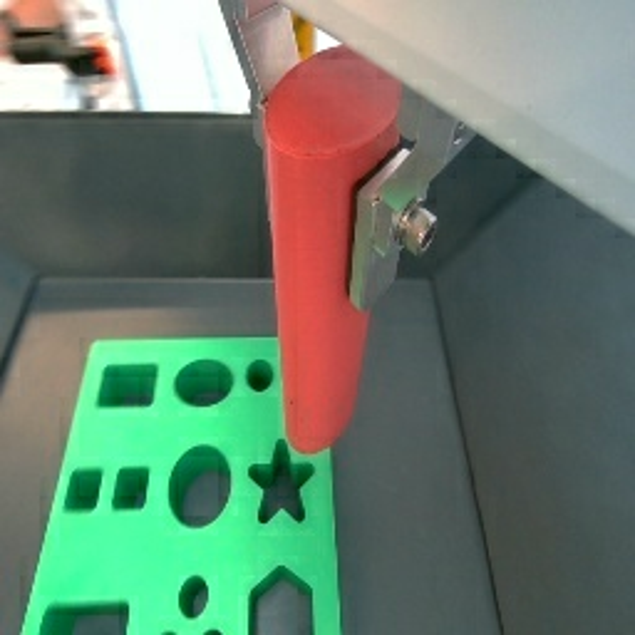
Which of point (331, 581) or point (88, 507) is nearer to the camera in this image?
point (331, 581)

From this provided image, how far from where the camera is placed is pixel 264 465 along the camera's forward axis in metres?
0.337

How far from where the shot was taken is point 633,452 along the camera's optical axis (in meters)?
0.294

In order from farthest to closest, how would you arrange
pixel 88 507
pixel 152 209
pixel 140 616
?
pixel 152 209, pixel 88 507, pixel 140 616

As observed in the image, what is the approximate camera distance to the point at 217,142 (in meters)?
0.403

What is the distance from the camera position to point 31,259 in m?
0.455

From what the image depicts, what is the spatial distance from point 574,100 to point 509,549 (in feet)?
1.165

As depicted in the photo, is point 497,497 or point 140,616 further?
point 497,497

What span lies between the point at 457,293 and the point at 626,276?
16.1 centimetres

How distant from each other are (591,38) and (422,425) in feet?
1.240

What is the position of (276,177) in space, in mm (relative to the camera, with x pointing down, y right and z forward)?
(-33, -11, 123)

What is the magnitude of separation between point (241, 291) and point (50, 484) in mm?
244

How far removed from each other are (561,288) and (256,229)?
0.321 m

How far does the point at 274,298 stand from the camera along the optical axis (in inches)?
18.63

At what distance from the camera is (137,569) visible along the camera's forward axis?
0.295m

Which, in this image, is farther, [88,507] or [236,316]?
[236,316]

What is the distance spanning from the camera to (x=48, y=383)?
1.346ft

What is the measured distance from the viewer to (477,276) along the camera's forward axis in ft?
1.451

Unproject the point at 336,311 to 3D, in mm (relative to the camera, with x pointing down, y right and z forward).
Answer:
(-2, 10, 154)

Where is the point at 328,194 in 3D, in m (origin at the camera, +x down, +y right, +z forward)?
(-0.029, 0.006, 0.120)

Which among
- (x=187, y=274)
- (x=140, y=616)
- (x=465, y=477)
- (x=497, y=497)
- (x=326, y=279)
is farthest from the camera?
(x=187, y=274)

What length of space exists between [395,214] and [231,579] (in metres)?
0.265

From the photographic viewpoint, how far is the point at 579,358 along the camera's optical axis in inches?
13.39
